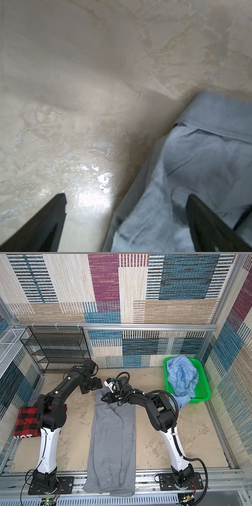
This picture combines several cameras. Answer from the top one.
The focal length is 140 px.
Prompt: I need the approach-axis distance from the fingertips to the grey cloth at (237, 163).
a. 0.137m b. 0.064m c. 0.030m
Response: b.

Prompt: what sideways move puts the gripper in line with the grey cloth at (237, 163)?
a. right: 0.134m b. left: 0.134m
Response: a.

